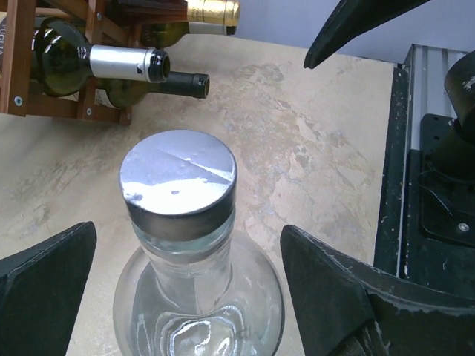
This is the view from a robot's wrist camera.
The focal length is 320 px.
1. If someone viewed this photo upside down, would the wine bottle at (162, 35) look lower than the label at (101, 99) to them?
yes
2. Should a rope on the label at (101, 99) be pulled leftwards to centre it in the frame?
no
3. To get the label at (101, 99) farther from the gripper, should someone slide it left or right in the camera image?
left
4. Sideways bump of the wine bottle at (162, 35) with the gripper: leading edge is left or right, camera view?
left
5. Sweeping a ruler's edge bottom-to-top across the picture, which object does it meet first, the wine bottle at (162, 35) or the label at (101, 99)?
the label
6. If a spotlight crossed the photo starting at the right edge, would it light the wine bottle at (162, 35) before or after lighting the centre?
after
